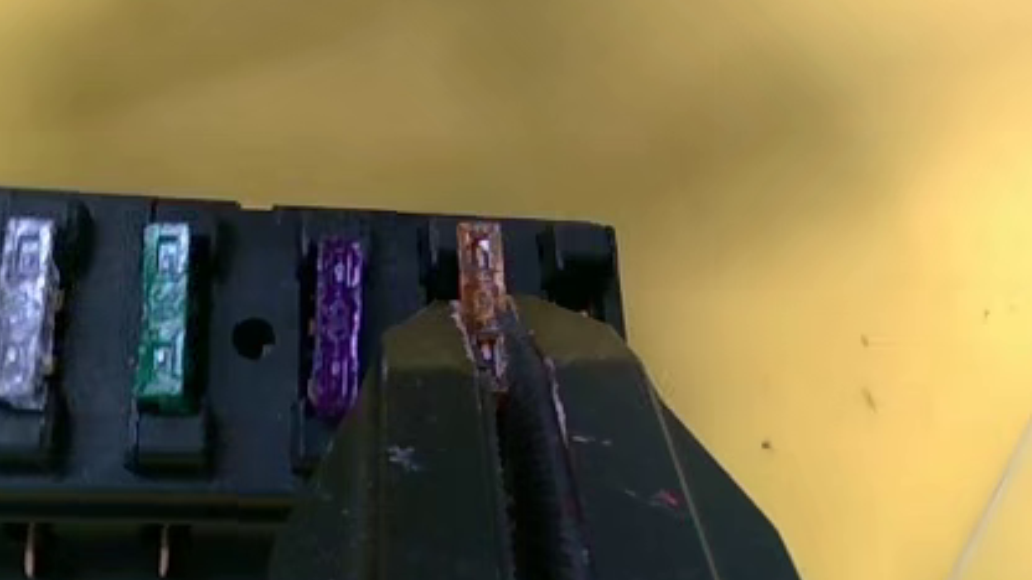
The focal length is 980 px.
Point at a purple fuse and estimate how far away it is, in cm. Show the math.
Pixel: (338, 263)
Edges: (331, 420), (343, 237)
Size in pixels = √((343 − 331)² + (420 − 237)²) = 183 px
Actual size ≈ 2.3 cm
Distance = focal length × actual size ÷ size in pixels = 980 × 2.3 ÷ 183 = 12.3 cm
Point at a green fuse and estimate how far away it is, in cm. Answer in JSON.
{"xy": [162, 380], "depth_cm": 10.8}
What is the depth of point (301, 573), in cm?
6.2
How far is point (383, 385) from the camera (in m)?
0.076
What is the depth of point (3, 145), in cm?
14.8
